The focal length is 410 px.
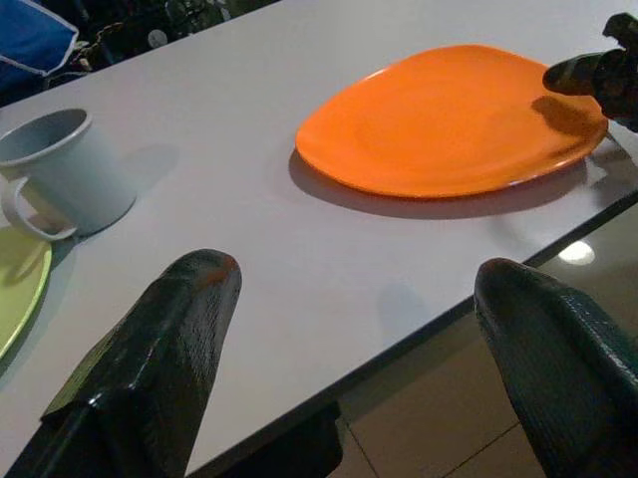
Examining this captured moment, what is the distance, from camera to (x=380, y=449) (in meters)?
0.83

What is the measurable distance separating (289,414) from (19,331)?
0.19 m

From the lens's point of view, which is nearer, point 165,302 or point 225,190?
point 165,302

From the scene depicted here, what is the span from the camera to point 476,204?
0.27 metres

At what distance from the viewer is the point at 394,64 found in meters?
0.43

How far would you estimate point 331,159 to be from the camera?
0.33 meters

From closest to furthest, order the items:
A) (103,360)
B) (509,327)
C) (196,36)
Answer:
(103,360)
(509,327)
(196,36)

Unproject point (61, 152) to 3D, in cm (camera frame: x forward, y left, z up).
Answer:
(29.6, 19.0, 6.4)

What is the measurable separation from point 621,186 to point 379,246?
0.15 meters

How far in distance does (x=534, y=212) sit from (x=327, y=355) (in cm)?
15.6

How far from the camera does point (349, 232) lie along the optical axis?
0.914 feet

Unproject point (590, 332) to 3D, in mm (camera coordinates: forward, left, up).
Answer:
(65, -43, -15)

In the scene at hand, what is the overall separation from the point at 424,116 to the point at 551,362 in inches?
12.65

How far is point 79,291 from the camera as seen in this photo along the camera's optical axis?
0.973ft

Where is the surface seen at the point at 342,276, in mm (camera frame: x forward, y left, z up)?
(253, -12, -22)

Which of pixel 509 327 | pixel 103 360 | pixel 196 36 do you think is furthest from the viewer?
pixel 196 36

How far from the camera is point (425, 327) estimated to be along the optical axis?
0.22 m

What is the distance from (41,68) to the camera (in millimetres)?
748

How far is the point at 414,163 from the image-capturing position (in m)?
0.32

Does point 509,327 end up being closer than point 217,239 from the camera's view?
Yes

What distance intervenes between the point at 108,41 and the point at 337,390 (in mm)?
1008

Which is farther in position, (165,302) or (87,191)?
(87,191)

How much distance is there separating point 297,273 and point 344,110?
0.643ft
